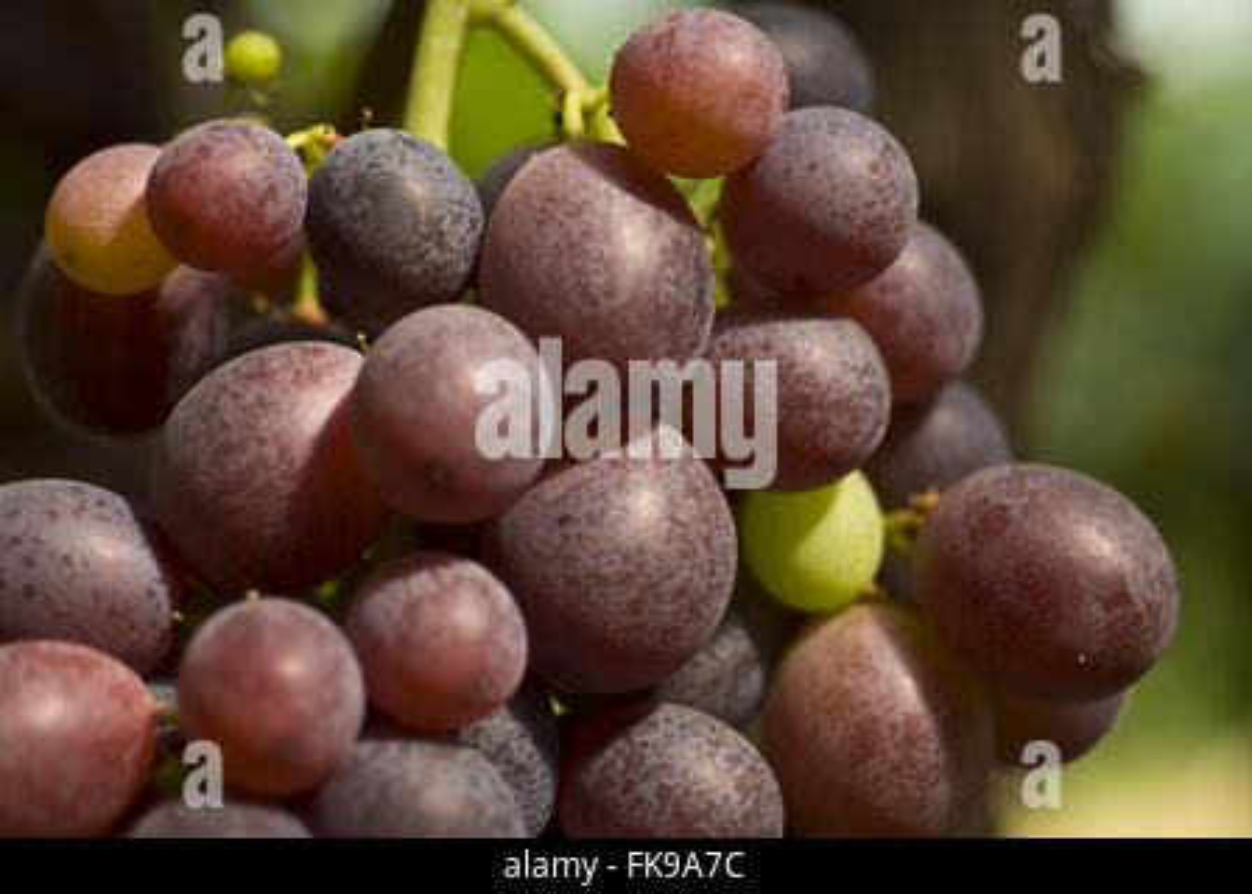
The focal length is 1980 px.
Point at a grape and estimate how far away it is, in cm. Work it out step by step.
Location: (619, 565)
Edge pixels: (551, 680), (688, 448)
Size in pixels = √((688 - 551)² + (680 - 448)²) = 269 px
Real size ≈ 2.0 cm
Depth = focal length × real size / size in pixels = 1980 × 2.0 / 269 = 14.7 cm
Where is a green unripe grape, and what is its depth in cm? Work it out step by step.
Location: (814, 543)
Edge pixels: (744, 551), (881, 535)
Size in pixels = √((881 - 744)² + (551 - 535)²) = 138 px
Real size ≈ 1.2 cm
Depth = focal length × real size / size in pixels = 1980 × 1.2 / 138 = 17.2 cm
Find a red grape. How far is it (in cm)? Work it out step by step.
Location: (1046, 582)
Edge pixels: (926, 521), (1166, 643)
Size in pixels = √((1166 - 926)² + (643 - 521)²) = 269 px
Real size ≈ 2.2 cm
Depth = focal length × real size / size in pixels = 1980 × 2.2 / 269 = 16.2 cm
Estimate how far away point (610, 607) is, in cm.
14.7
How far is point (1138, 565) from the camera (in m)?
0.16
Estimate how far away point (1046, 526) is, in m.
0.16
